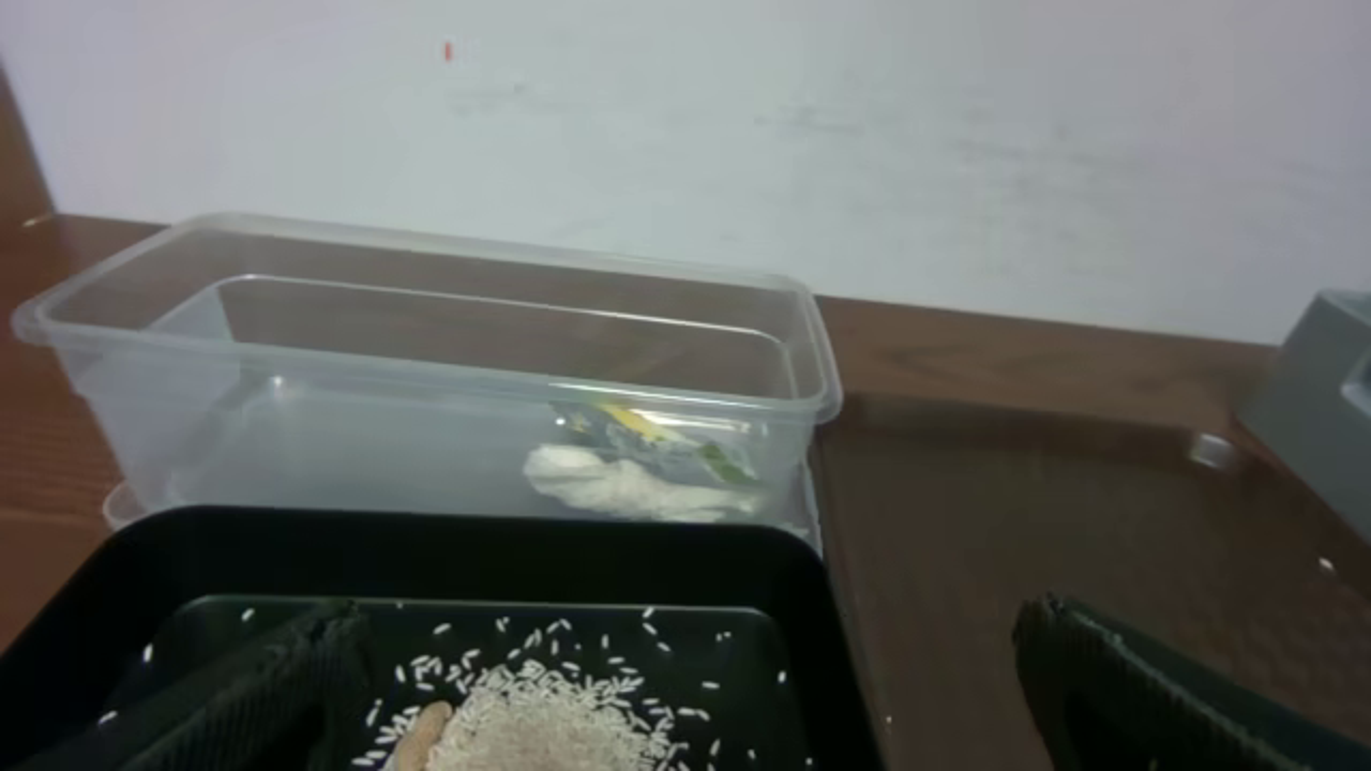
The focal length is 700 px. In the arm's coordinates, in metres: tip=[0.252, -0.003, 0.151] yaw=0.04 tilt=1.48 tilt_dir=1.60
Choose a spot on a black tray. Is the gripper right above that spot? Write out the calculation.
Black tray: pixel (202, 564)
Spot straight below the gripper: below the picture
Gap right in the picture ≈ -0.177 m
Gap up in the picture ≈ 0.135 m
Picture right, in the arm's axes = (cos(yaw), sin(yaw)) = (cos(0.04), sin(0.04)) = (0.999, 0.040)
Picture up, in the arm's axes = (-sin(yaw), cos(yaw)) = (-0.040, 0.999)
Move = gap right × picture right + gap up × picture up = -0.177 × (0.999, 0.040) + 0.135 × (-0.040, 0.999) = (-0.182, 0.128) m
Goal = tip + move = (0.252, -0.003) + (-0.182, 0.128) = (0.070, 0.125) m
Length of the move = √((-0.182)² + 0.128²) = 0.223 m
Lined up (within 0.02 m)? 0.223 ≥ 0.02, so no
